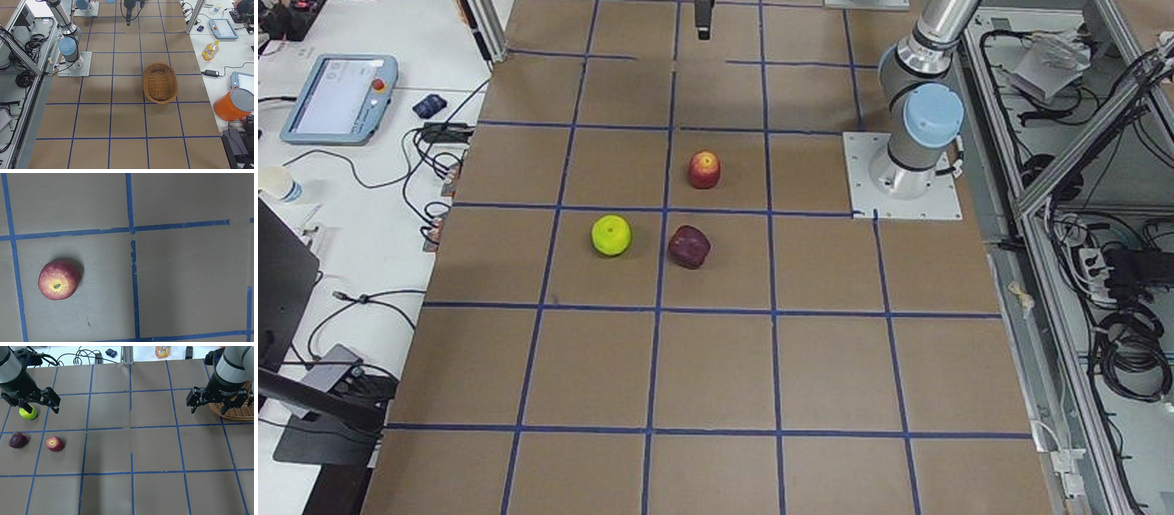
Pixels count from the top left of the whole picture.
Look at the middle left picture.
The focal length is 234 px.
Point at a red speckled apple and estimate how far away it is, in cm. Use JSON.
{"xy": [59, 279], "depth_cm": 41.6}
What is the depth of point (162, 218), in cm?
46.3
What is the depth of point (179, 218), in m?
0.46
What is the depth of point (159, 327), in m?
0.50
